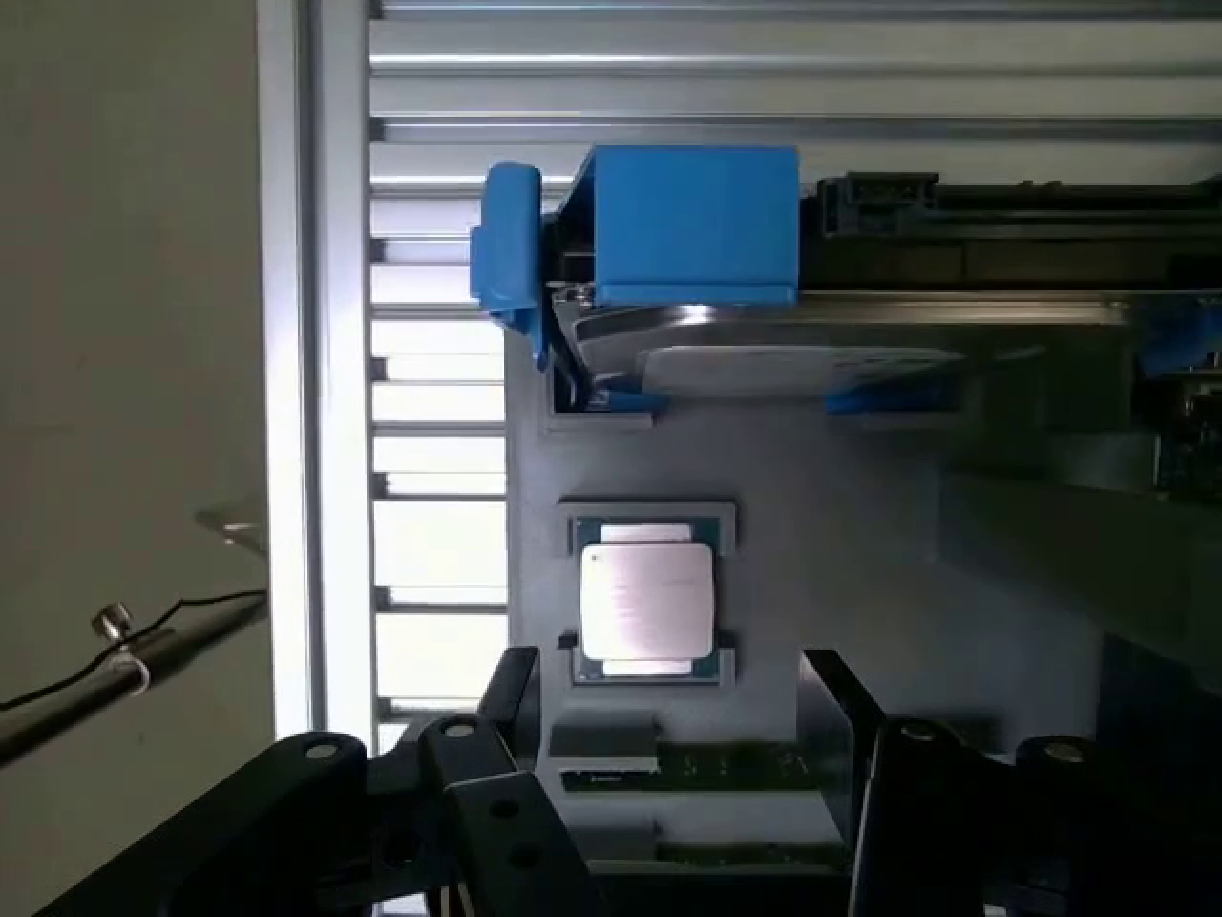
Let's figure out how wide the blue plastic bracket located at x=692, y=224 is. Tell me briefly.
Somewhere near 2.5cm.
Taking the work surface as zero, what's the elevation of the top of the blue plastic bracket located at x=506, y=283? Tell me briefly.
It reaches 16.5cm.
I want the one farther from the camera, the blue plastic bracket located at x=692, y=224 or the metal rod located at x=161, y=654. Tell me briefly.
The metal rod is deeper.
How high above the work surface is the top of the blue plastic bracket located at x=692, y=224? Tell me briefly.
It reaches 15.9cm.
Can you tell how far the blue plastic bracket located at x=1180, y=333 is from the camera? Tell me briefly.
I'd estimate 11.6cm.
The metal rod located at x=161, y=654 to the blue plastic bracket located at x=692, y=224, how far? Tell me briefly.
~48.5cm
